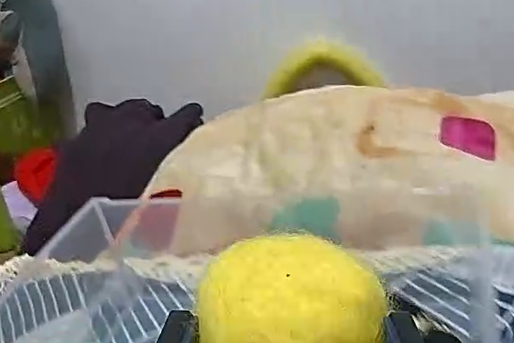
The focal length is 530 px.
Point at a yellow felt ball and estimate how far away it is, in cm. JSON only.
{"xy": [293, 326], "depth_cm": 10.5}
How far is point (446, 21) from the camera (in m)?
1.408
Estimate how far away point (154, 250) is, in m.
0.365
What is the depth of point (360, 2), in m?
1.441
